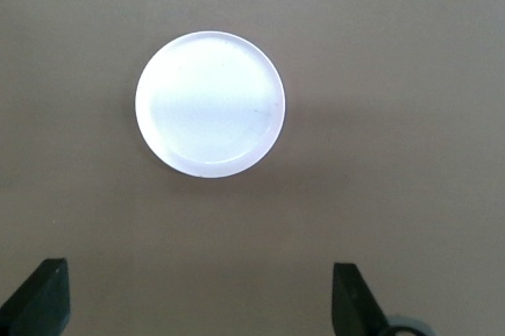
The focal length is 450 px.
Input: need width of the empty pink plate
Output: 18.7 centimetres
